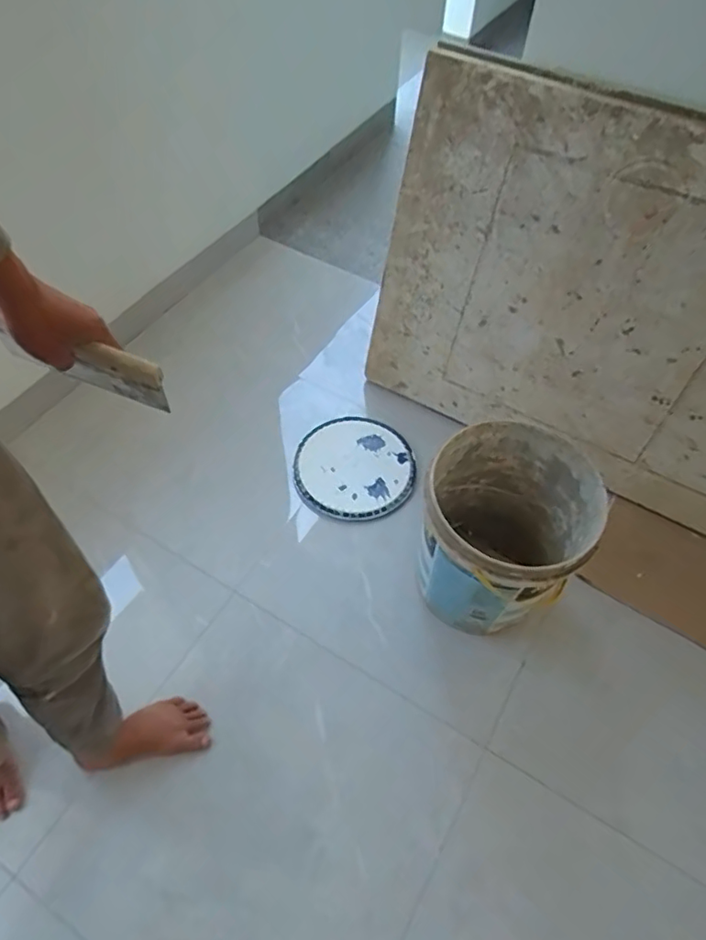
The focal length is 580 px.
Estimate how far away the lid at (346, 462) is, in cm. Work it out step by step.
Edge pixels: (292, 470), (416, 470)
True size ≈ 31.2 cm
Apparent size = 416 − 292 = 124 px
Depth = focal length × true size / apparent size = 580 × 31.2 / 124 = 145.9 cm
